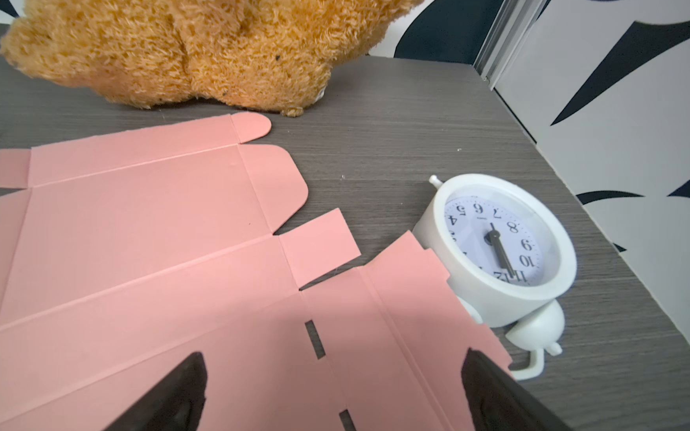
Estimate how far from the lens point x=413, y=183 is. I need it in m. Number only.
0.233
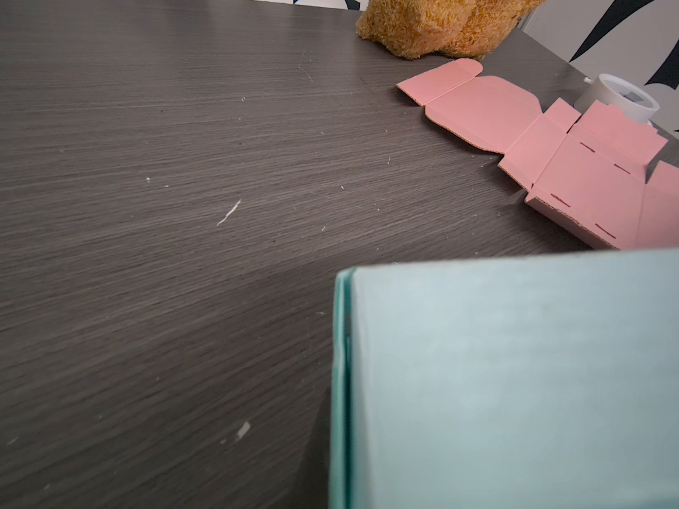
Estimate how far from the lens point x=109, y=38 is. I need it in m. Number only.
0.260
